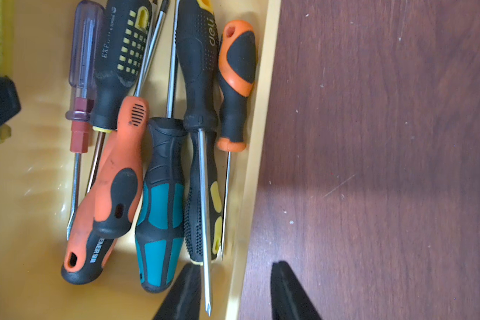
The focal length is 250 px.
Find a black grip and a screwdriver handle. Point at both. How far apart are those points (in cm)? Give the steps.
Black grip: at (128, 10), depth: about 16.1 cm
Screwdriver handle: at (159, 222), depth: about 15.4 cm
Gap across the image: about 12.8 cm
Depth gap = 16.1 - 15.4 = 0.7 cm
Straight-line distance = sqrt(gap across the image^2 + depth gap^2) = sqrt(12.8^2 + 0.7^2) = 12.8 cm
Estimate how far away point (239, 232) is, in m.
0.114
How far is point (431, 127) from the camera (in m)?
0.166
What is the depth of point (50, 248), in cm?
18.2
